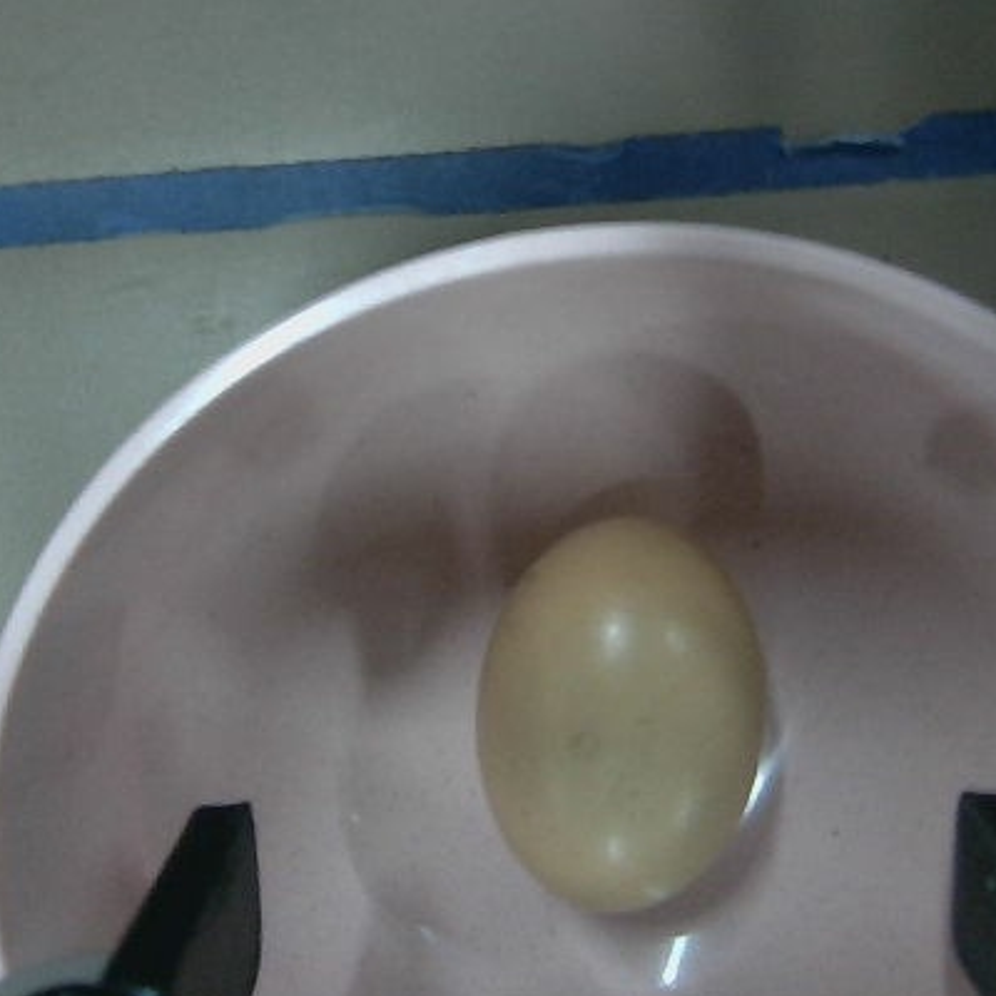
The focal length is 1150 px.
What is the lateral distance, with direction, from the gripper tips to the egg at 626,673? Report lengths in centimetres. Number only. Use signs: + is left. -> -0.4
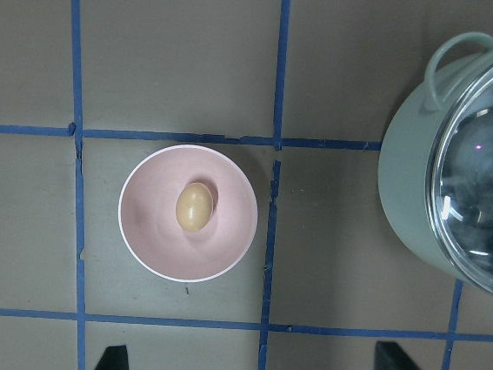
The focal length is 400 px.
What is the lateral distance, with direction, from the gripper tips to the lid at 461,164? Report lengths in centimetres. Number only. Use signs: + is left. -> -25.4
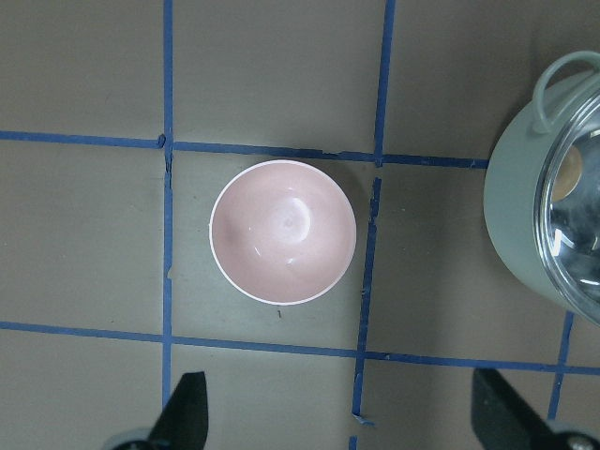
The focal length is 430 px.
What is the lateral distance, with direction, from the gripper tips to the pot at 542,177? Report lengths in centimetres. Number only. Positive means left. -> -18.8
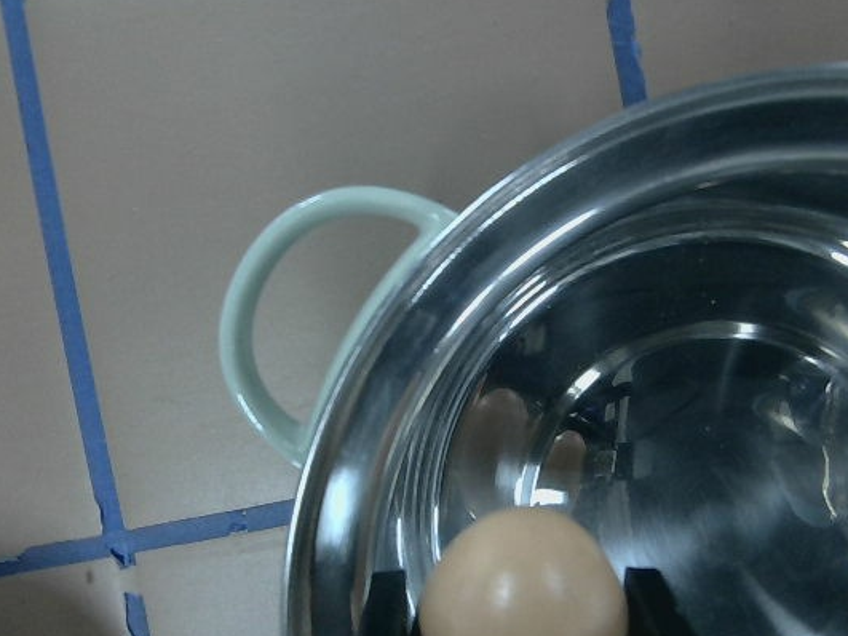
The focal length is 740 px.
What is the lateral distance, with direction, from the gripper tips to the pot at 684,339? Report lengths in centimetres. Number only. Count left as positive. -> -6.0
